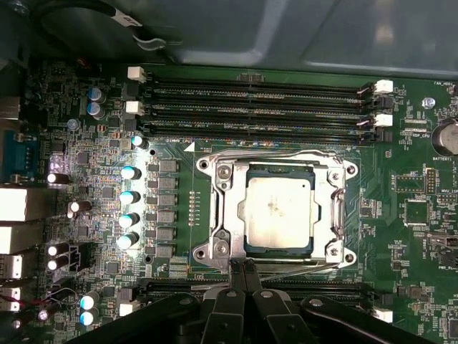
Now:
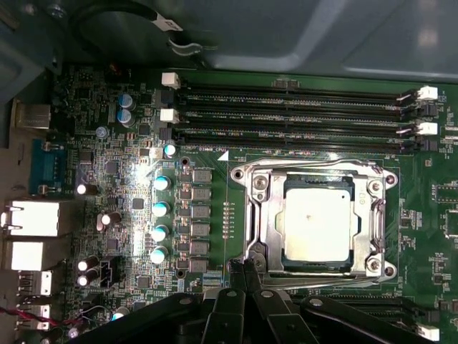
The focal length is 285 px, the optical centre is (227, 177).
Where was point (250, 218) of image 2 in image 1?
[214, 207]
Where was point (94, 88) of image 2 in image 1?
[66, 82]
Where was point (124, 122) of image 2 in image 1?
[93, 114]
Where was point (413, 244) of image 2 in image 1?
[373, 232]
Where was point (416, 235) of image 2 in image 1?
[376, 223]
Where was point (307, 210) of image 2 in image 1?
[269, 198]
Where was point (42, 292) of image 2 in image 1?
[13, 276]
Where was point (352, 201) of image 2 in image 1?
[312, 190]
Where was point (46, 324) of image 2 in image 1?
[17, 305]
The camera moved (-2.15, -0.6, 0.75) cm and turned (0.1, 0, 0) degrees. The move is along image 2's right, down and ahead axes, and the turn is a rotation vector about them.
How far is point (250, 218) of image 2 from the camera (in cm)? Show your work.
Same point in image 1: (214, 207)
Lens distortion: small
Corrected for the turn = (214, 207) rotated by (-0.1, 0, 0) degrees = (214, 208)
Parallax in x = 214 − 250 = -36 px
Pixels from centre = 214 − 227 = -13 px
Depth = (focal length × move right − pixels from centre × move ahead) ÷ parallax = (285 × (-2.15) − (-13) × 0.75) ÷ (-36) = (-612.75 − (-9.75)) ÷ (-36) = -603 ÷ (-36) = 16.8 cm
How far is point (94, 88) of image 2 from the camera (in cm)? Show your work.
Same point in image 1: (66, 82)
Lens distortion: small
Corrected for the turn = (66, 82) rotated by (-0.1, 0, 0) degrees = (66, 83)
Parallax in x = 66 − 94 = -28 px
Pixels from centre = 66 − 227 = -161 px
Depth = (focal length × move right − pixels from centre × move ahead) ÷ parallax = (285 × (-2.15) − (-161) × 0.75) ÷ (-28) = (-612.75 − (-120.75)) ÷ (-28) = -492 ÷ (-28) = 17.6 cm
